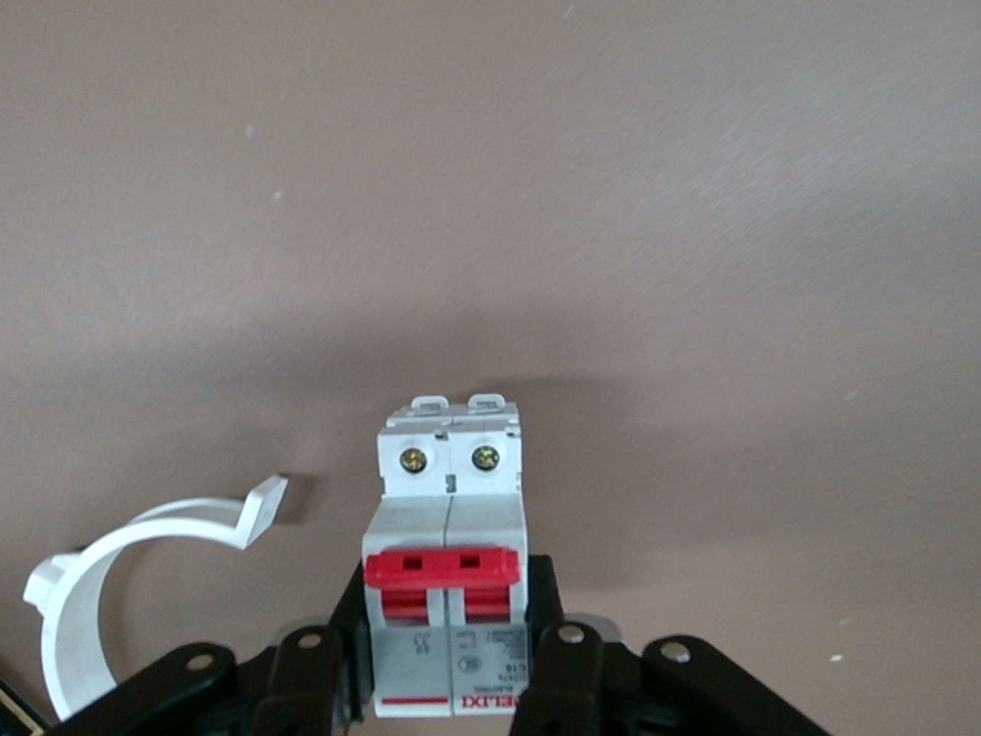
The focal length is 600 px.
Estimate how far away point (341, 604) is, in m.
0.133
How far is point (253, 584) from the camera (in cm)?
23.2
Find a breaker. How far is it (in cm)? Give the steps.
Location: (445, 551)
Endpoints: (362, 558), (526, 553)
Apparent size = √((526 - 362)² + (558 - 553)²) = 164 px
Physical size ≈ 3.5 cm
Distance from the camera = focal length · physical size / apparent size = 600 · 3.5 / 164 = 12.8 cm
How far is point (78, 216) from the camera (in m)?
0.214
